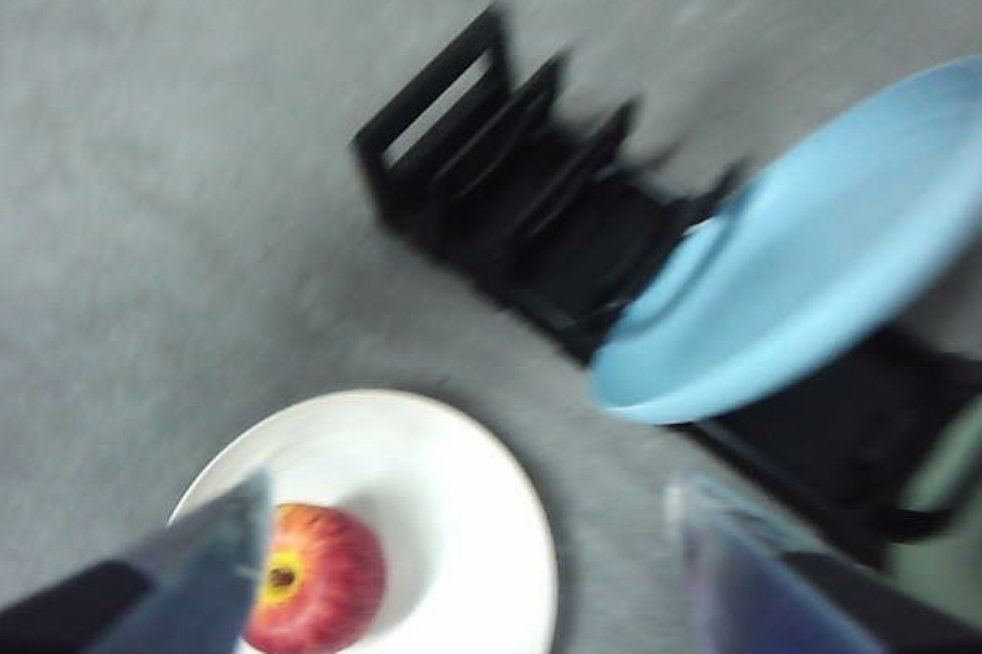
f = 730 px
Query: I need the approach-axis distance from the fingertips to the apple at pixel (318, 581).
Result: 143 mm
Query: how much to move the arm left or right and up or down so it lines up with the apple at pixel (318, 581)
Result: 67 mm to the left / 134 mm down
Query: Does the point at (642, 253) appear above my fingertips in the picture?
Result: yes
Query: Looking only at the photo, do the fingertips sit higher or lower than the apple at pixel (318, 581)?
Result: higher
